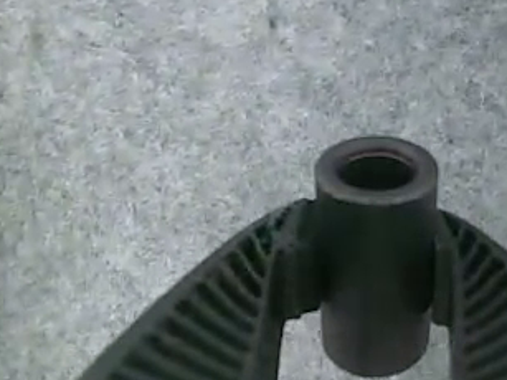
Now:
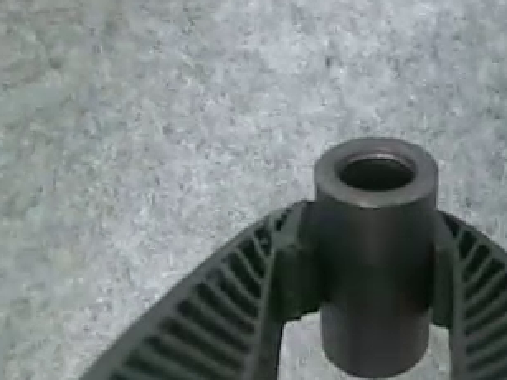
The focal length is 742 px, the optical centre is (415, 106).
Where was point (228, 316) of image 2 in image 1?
on the gripper
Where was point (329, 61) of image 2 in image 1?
[273, 23]
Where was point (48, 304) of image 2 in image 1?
[65, 332]
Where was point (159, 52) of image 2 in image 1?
[96, 54]
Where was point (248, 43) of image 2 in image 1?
[184, 23]
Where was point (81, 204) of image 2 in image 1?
[66, 228]
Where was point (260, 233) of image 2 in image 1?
on the gripper
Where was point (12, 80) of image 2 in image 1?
out of view
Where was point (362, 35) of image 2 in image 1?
out of view
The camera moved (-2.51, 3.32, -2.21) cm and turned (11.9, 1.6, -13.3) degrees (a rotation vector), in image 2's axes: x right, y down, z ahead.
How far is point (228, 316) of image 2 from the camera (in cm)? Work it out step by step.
Match in image 1: it moves with the camera, so can't triangulate
Estimated depth ≈ 10.3 cm
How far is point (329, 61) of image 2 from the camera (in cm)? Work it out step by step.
Match in image 1: (273, 23)
Lens distortion: small
Corrected for the turn = (273, 23) rotated by (-11.9, -1.6, 13.3) degrees = (258, 143)
Disparity in y = 143 - 61 = 82 px
Pixels from centre = 143 - 106 = 37 px
Depth = (focal length × move down - pixels from centre × move ahead) / disparity = (742 × 3.32 - 37 × (-2.21)) / 82 = (2463.44 - (-81.77)) / 82 = 2545.21 / 82 = 31.0 cm
